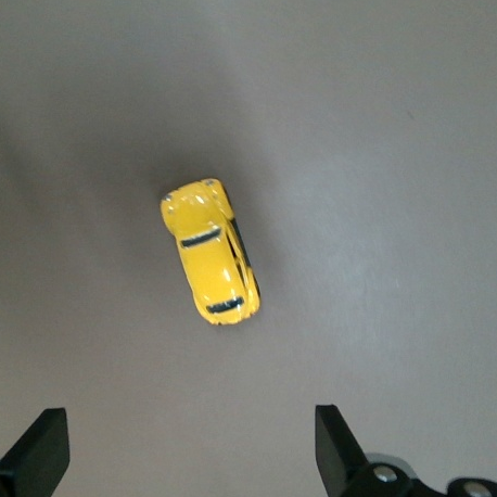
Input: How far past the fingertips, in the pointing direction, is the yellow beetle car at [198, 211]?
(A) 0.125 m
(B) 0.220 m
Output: A
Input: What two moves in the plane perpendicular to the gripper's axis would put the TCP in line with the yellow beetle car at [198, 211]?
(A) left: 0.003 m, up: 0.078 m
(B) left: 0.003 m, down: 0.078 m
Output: A
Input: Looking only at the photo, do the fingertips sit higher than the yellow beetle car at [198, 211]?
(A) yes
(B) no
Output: B
